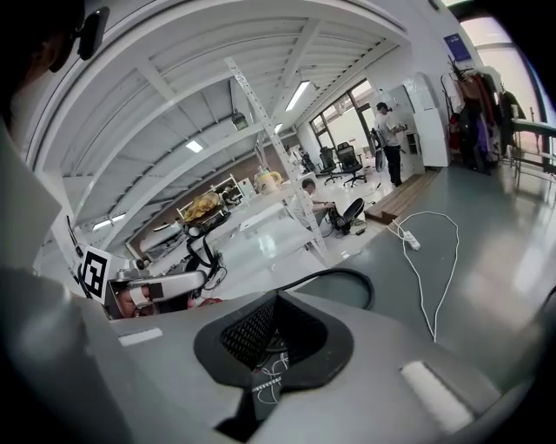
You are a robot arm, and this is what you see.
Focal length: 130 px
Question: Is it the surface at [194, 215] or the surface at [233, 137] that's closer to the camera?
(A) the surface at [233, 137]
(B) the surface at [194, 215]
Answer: A

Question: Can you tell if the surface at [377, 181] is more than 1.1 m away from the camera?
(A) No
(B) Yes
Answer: B

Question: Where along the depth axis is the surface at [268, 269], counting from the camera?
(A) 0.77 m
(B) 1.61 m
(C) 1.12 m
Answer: B

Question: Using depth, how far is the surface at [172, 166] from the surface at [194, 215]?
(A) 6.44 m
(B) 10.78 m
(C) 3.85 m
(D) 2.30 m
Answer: C

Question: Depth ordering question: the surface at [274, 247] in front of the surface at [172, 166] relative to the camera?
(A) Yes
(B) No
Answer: A

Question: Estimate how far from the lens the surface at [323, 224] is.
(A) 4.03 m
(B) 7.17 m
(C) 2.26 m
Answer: C

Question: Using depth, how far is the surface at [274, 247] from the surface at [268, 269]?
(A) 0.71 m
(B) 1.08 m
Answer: A

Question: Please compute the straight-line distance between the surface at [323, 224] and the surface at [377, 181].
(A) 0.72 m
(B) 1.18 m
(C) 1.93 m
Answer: C

